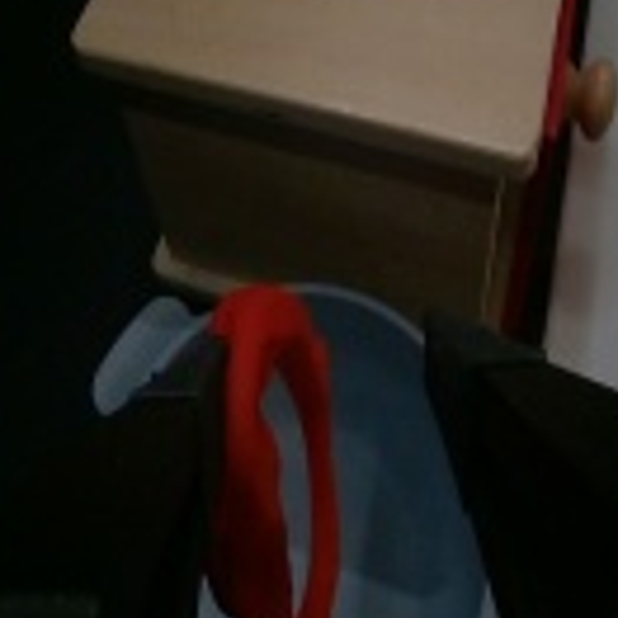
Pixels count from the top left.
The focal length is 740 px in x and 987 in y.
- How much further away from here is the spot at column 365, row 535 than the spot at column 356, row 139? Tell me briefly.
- It's 41 millimeters deeper.
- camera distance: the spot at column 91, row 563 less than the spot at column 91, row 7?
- yes
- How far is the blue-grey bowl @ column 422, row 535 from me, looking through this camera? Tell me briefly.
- It's about 247 millimeters away.
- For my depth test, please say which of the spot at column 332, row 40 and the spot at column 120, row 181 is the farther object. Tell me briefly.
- That would be the spot at column 120, row 181.
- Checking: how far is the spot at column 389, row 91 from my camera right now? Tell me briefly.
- The depth is 206 millimeters.
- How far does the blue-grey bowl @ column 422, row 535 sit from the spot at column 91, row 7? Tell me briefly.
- ~167 millimeters
